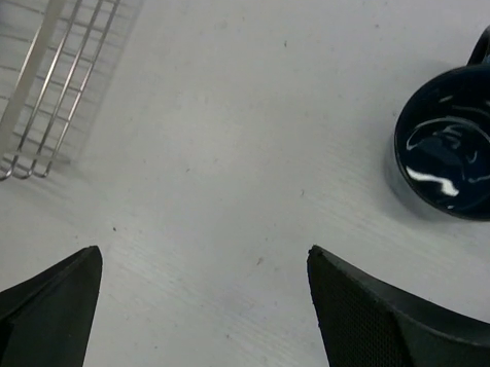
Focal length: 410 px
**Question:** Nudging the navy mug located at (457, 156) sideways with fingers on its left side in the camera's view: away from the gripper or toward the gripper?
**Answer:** Away from the gripper

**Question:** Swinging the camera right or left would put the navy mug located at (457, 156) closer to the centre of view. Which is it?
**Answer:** Right

